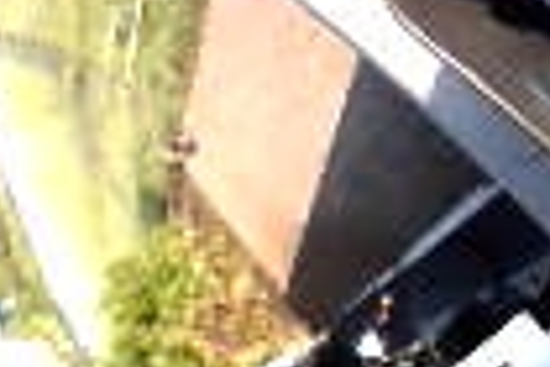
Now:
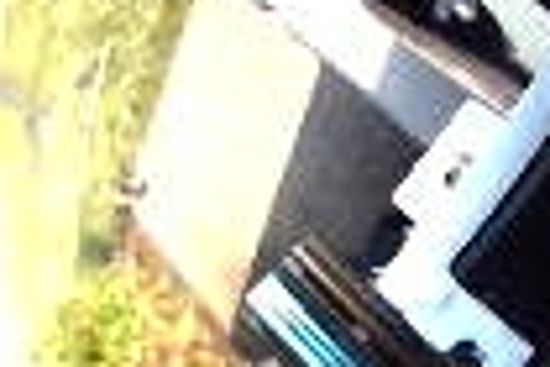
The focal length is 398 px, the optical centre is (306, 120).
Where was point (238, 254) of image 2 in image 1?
[289, 213]
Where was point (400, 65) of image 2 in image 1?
[474, 69]
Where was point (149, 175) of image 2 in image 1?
[197, 132]
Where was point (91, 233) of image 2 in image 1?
[147, 188]
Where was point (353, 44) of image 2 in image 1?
[396, 29]
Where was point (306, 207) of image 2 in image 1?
[352, 173]
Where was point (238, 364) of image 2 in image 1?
[295, 324]
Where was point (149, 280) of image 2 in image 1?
[205, 237]
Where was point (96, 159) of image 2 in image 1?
[144, 116]
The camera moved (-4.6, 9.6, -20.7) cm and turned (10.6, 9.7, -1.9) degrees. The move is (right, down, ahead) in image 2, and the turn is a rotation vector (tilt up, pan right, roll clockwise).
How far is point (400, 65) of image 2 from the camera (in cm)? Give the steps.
In image 1: (474, 69)
Lens distortion: too large to triangulate
Depth ≈ 53.3 cm
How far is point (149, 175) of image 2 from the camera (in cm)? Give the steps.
In image 1: (197, 132)
Lens distortion: too large to triangulate
Depth ≈ 191.3 cm
